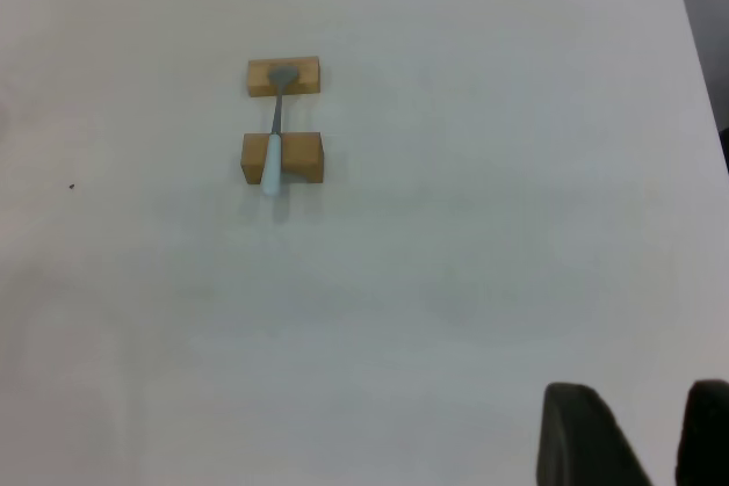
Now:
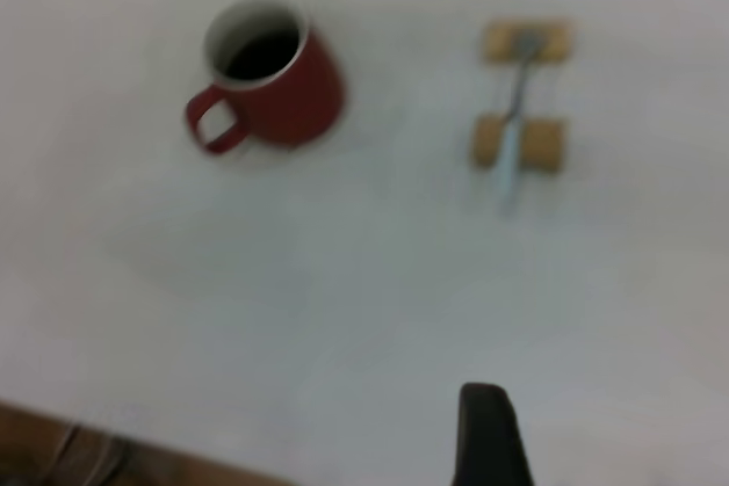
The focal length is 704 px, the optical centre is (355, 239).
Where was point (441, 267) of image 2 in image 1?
[220, 266]
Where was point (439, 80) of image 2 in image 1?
[208, 111]
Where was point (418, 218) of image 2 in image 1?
[196, 227]
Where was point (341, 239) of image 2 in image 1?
[121, 252]
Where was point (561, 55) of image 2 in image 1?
[311, 86]
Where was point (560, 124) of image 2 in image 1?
[315, 136]
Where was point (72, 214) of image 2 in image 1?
out of view
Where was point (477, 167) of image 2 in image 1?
[250, 183]
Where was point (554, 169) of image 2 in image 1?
[313, 174]
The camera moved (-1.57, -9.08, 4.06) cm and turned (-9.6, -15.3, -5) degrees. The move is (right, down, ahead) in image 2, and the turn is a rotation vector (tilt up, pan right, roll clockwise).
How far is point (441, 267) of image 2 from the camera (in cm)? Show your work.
Same point in image 1: (220, 266)
Lens distortion: small
With the camera's turn undone = (220, 266) rotated by (9.6, 15.3, 5) degrees = (413, 144)
Shift in y = 144 - 267 = -123 px
Pixels from centre = 144 - 239 = -95 px
Depth = (focal length * move down - pixels from centre * move ahead) / shift = (704 * (-9.08) - (-95) * 4.06) / (-123) = (-6392.32 - (-385.7)) / (-123) = -6006.62 / (-123) = 48.8 cm
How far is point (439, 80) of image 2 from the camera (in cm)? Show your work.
Same point in image 1: (208, 111)
Lens distortion: small
With the camera's turn undone = (208, 111) rotated by (9.6, 15.3, 5) degrees = (413, -18)
Shift in y = -18 - 80 = -98 px
Pixels from centre = -18 - 239 = -257 px
Depth = (focal length * move down - pixels from centre * move ahead) / shift = (704 * (-9.08) - (-257) * 4.06) / (-98) = (-6392.32 - (-1043.42)) / (-98) = -5348.9 / (-98) = 54.6 cm
